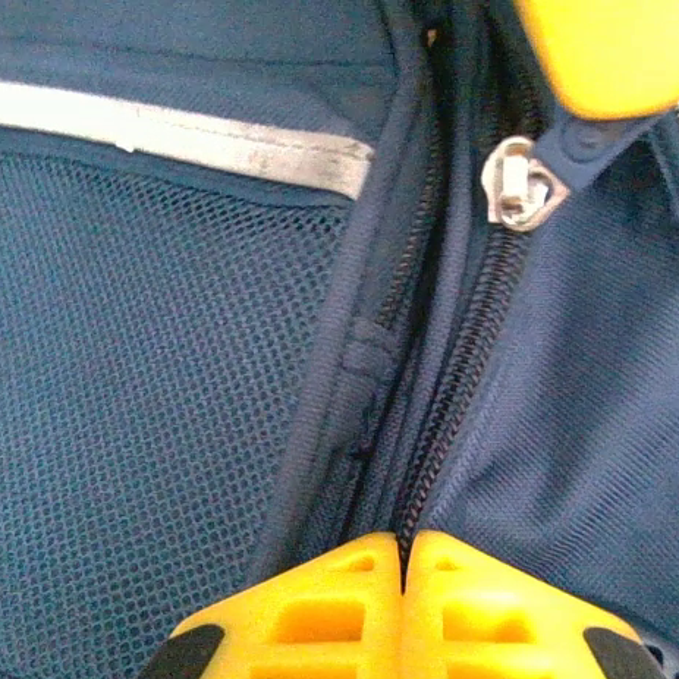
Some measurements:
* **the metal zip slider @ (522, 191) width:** 0.012 metres
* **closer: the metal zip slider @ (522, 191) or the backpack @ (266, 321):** the metal zip slider
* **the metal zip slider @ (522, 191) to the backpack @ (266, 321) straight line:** 0.058 metres
